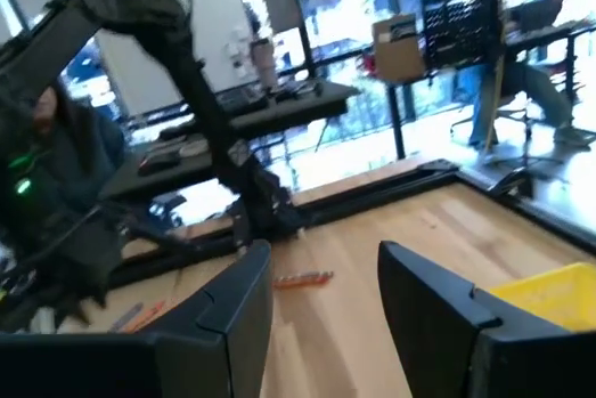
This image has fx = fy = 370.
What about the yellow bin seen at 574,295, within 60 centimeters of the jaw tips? yes
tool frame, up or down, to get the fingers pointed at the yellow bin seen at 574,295 down
